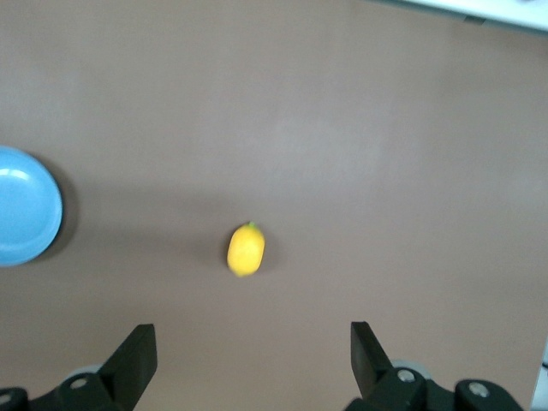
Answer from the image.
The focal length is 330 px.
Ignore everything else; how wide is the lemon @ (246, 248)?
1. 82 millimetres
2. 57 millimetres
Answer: 2.
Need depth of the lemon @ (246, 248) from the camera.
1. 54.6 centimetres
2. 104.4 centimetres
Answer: 1.
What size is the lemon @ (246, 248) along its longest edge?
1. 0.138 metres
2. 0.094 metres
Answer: 2.
